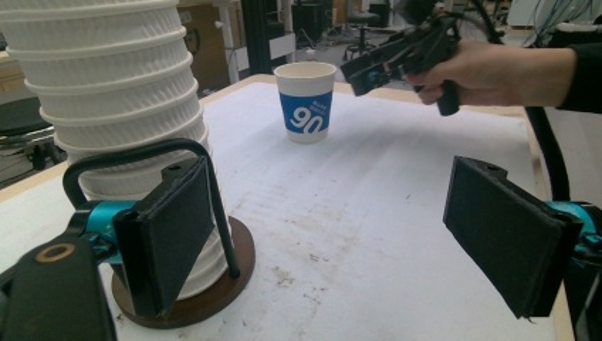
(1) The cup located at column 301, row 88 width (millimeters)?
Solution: 63mm.
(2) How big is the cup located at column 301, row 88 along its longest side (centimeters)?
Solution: 11.0cm.
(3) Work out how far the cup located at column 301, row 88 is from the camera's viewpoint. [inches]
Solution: 14.5in.
